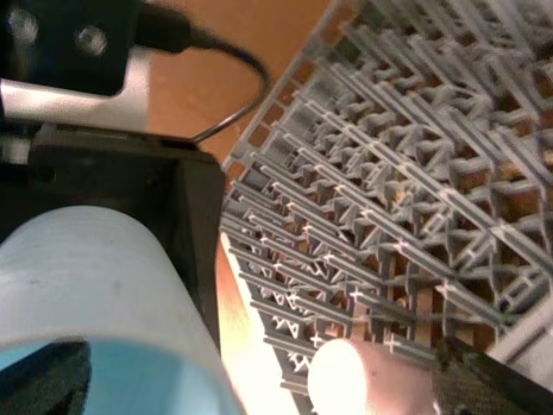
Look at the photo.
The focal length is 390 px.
### Tell me whether the rack @ x=406, y=252 is left or right of the end effector.
right

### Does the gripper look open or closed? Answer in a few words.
Open, fingers spread apart

### Left/right offset of the cup @ x=85, y=287 with respect to the end effector (cm)?
left by 3.7cm

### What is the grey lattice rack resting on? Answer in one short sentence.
The grey rack is resting on a brown wooden-looking surface.

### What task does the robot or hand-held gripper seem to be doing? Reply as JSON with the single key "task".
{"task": "handling cups at a dish rack"}

